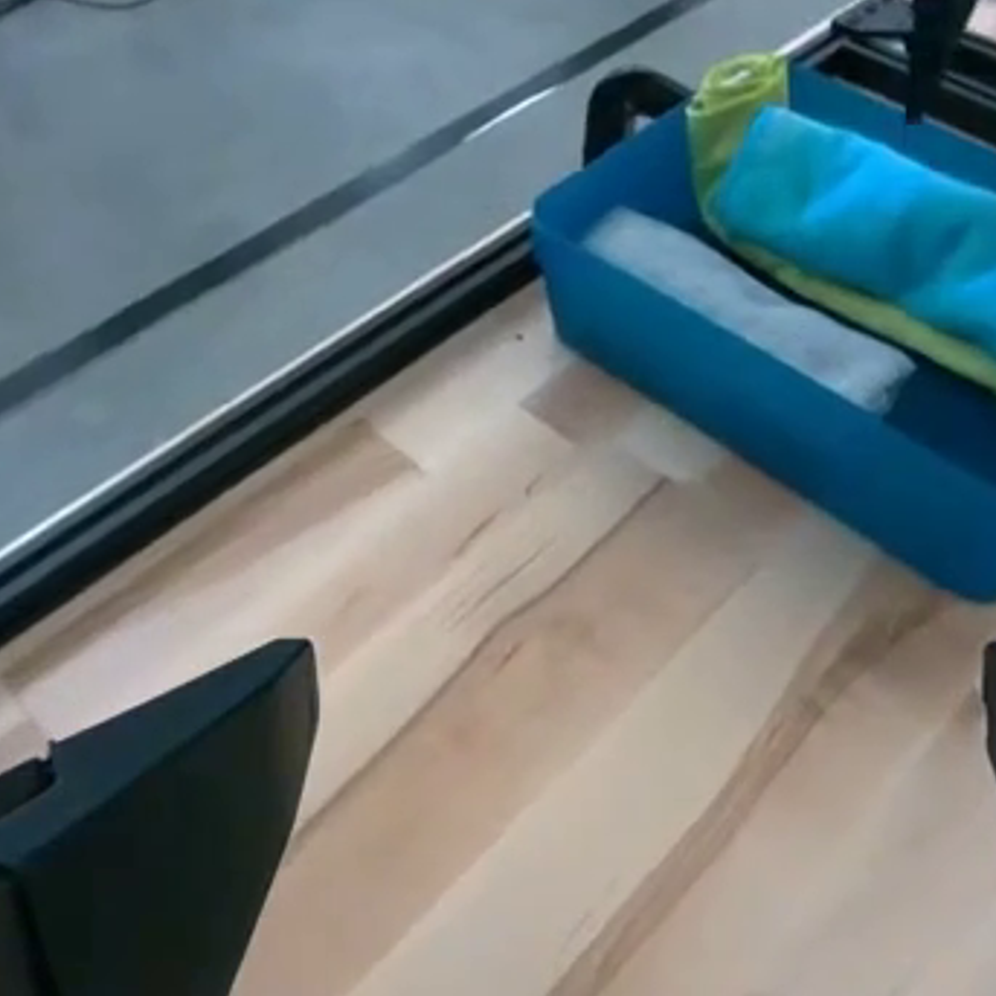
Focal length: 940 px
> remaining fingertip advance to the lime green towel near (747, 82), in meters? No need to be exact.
0.38 m
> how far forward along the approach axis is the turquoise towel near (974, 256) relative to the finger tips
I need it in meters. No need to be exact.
0.32 m
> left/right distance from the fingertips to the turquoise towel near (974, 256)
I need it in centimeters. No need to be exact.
16 cm right
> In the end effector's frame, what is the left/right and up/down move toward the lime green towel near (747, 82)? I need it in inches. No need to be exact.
3 in right, 4 in up
